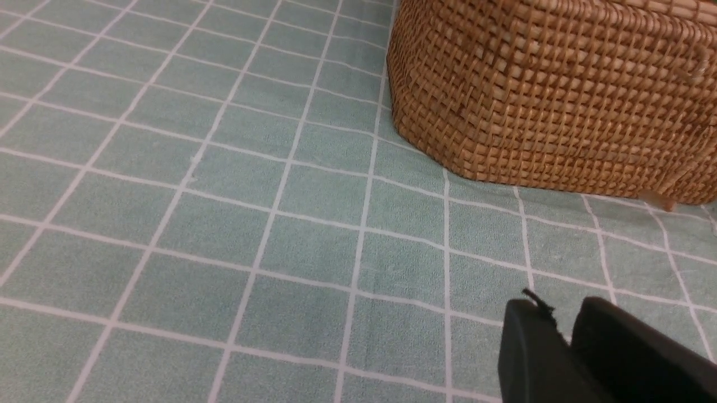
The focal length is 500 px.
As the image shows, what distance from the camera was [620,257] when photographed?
0.978ft

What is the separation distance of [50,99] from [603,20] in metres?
0.298

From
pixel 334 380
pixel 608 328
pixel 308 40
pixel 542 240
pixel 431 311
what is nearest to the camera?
pixel 608 328

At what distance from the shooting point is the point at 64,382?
0.188 meters

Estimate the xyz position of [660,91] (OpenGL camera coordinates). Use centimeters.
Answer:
(16.3, 6.4, -27.7)

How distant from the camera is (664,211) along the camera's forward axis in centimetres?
33.7

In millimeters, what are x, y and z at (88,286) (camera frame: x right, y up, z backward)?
(-116, -33, -216)

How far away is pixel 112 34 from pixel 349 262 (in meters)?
0.232

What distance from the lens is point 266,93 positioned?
0.332 m

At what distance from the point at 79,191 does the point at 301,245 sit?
111mm

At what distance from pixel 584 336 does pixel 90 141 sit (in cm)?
25.9

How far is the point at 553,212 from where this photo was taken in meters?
0.313

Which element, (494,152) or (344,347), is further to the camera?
(494,152)

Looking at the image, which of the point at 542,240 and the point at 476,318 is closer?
the point at 476,318

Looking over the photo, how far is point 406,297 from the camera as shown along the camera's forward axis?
24.5cm

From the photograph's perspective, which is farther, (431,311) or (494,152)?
(494,152)

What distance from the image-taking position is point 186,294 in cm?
22.2

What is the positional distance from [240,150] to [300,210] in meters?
0.055

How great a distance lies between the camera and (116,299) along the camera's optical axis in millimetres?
214

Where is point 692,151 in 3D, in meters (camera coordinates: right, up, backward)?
(0.201, 0.034, -0.309)

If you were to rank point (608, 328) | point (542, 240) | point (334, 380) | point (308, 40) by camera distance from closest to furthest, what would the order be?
1. point (608, 328)
2. point (334, 380)
3. point (542, 240)
4. point (308, 40)

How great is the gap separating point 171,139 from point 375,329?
15.7 cm

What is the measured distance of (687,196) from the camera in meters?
0.340
